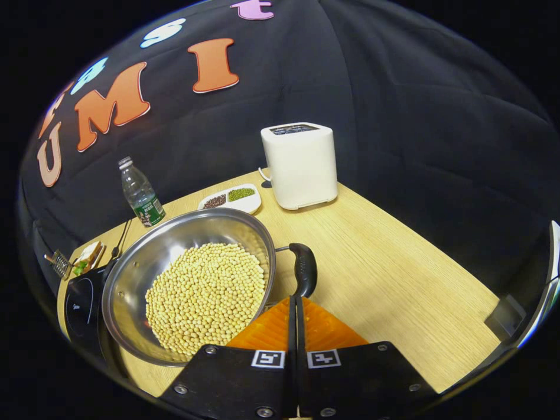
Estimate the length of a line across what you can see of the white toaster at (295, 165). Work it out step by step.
True size ≈ 11.7 cm
Opposite edges: (268, 169), (335, 161)
Size in pixels = √((335 - 268)² + (169 - 161)²) = 67 px
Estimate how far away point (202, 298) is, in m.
0.196
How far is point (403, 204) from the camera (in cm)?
68.3
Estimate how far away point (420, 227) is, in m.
0.644
